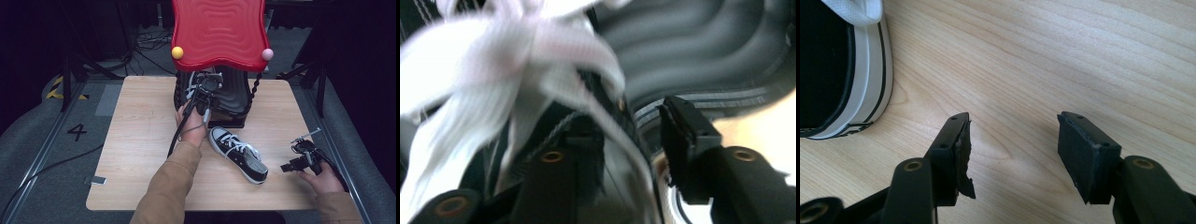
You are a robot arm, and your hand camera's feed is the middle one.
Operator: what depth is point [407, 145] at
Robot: 14.3 cm
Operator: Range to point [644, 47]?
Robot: 17.4 cm
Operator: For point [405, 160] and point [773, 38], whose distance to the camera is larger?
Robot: point [773, 38]
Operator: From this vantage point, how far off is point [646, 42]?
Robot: 17.3 cm
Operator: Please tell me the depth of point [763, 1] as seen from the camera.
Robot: 16.7 cm
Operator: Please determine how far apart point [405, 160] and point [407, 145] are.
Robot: 0.8 cm
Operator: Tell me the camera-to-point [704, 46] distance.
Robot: 17.3 cm
